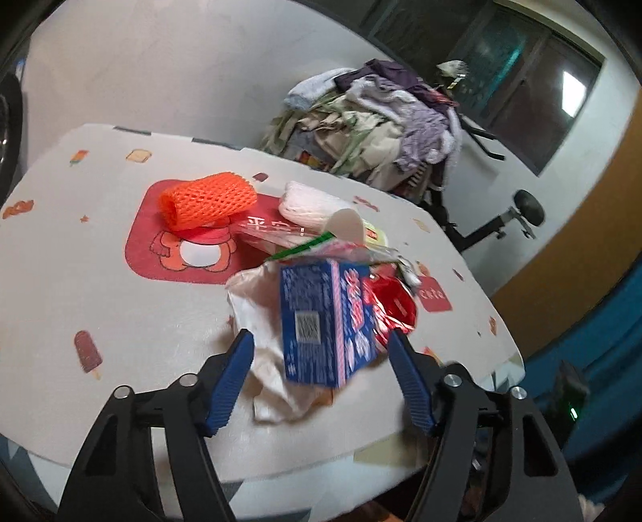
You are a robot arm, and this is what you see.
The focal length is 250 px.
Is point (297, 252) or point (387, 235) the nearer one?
point (297, 252)
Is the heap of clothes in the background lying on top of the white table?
No, the clothes are piled up behind the table.
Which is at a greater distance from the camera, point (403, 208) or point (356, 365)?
point (403, 208)
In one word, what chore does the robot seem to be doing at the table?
Cleaning
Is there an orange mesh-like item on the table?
Yes, an orange mesh-like item is lying on the table.
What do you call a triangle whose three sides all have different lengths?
A scalene triangle
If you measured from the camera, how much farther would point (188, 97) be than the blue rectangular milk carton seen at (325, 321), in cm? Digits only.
57.5
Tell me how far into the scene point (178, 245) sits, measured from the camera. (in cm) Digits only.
23.3
